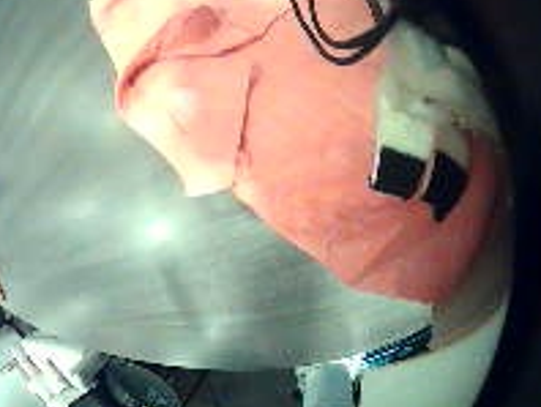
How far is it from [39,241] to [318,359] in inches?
22.07

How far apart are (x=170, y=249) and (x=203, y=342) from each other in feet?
0.515

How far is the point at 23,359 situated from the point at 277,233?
11.526 feet

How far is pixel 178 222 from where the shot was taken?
0.730 ft

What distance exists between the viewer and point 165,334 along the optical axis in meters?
0.256

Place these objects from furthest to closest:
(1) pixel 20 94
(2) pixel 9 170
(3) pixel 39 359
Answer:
(3) pixel 39 359, (2) pixel 9 170, (1) pixel 20 94

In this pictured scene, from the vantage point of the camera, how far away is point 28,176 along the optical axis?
0.198 meters

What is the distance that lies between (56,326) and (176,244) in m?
0.522

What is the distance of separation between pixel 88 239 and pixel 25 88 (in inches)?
13.26

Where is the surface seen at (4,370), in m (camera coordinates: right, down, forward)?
(-4.138, 3.136, 0.595)

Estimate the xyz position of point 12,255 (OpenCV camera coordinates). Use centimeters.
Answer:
(-67.4, 13.0, 23.1)

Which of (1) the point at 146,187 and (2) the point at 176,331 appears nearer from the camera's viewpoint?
(1) the point at 146,187

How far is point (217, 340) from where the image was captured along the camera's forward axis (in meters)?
0.255

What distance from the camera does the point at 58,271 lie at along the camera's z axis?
0.237 m

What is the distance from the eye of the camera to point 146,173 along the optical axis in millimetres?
211

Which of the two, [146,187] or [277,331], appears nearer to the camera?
[146,187]

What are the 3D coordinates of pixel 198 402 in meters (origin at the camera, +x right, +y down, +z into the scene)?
(-0.394, 1.823, 1.321)

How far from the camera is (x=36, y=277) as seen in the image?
0.242 m

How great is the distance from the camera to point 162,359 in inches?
10.58

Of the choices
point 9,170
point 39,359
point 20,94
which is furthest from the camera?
point 39,359

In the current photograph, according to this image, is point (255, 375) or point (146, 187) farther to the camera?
point (255, 375)

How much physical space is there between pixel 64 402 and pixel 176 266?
232.7 centimetres

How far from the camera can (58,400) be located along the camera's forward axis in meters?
0.602
